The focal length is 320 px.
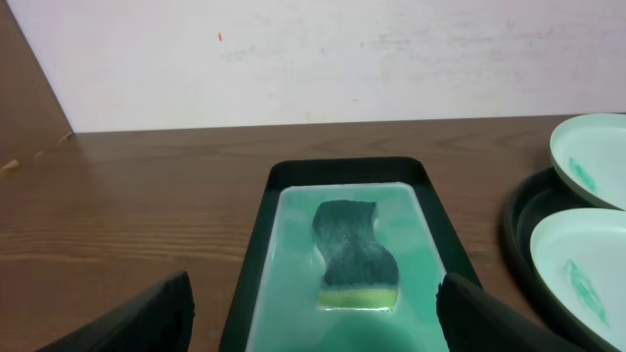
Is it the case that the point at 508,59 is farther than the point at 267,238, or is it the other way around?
the point at 508,59

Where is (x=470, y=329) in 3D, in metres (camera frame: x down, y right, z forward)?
(0.038, 0.038, 0.077)

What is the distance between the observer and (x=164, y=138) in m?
0.60

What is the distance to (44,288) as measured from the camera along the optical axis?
1.011 ft

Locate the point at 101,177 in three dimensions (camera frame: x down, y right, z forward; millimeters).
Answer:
(1, -334, 491)

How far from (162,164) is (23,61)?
32.1cm

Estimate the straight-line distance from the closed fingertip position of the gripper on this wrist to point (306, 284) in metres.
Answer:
0.21

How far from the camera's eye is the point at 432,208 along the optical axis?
0.35 metres

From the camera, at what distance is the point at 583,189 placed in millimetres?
346

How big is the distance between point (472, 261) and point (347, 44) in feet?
1.26

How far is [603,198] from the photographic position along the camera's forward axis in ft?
1.13

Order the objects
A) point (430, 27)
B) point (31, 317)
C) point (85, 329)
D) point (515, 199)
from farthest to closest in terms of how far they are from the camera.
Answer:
point (430, 27)
point (515, 199)
point (31, 317)
point (85, 329)

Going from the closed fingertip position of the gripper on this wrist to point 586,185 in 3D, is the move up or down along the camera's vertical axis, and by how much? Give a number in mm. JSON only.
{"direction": "up", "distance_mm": 24}

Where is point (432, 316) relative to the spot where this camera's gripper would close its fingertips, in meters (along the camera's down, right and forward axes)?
(0.079, 0.095, 0.160)

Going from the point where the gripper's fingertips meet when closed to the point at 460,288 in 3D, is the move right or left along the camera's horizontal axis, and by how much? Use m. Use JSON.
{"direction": "right", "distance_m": 0.039}

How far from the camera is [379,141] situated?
1.752ft

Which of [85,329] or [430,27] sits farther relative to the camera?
[430,27]

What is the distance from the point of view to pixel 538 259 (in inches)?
11.02

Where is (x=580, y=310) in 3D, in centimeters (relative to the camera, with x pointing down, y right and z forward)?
(10.5, 20.8, 24.6)

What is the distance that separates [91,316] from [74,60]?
1.600 feet

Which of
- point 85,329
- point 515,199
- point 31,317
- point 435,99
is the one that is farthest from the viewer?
point 435,99

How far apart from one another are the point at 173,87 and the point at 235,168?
0.22m

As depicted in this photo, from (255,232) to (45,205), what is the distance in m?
0.32

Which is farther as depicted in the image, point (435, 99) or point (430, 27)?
point (435, 99)

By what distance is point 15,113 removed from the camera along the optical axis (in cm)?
54.3

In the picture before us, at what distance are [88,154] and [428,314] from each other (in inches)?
23.95

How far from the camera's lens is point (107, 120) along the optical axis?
0.62 meters
